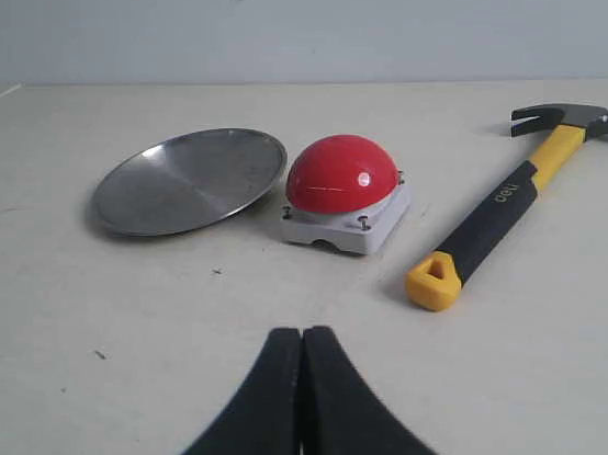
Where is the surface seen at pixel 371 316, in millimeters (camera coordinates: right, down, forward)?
(46, 60, 369)

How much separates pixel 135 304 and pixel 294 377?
0.359 metres

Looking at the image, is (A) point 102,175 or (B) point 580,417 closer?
(B) point 580,417

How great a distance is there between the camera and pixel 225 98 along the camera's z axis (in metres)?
0.785

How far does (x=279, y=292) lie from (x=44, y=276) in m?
0.222

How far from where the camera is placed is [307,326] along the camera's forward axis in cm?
37.2

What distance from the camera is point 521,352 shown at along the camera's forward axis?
1.061 ft

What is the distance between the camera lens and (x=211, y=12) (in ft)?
2.542

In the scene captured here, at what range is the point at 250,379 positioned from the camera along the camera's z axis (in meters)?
0.092

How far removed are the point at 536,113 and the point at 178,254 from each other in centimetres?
36.3

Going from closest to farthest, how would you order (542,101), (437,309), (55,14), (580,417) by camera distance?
(580,417)
(437,309)
(542,101)
(55,14)

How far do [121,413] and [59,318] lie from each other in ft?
0.409

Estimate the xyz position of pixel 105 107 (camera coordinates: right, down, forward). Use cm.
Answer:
(-30.7, -18.6, 83.6)

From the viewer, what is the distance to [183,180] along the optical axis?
59.1 centimetres

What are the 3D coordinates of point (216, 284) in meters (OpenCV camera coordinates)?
(-0.069, 0.045, 0.428)

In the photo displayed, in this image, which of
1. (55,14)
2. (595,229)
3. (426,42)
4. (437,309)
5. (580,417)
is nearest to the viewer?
(580,417)

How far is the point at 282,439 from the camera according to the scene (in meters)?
0.075

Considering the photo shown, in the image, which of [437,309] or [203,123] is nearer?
[437,309]

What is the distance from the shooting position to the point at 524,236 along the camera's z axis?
411 mm

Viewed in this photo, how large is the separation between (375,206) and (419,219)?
58 millimetres

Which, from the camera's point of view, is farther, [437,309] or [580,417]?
[437,309]

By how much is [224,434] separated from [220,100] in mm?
745

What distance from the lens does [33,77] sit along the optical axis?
3.332 feet
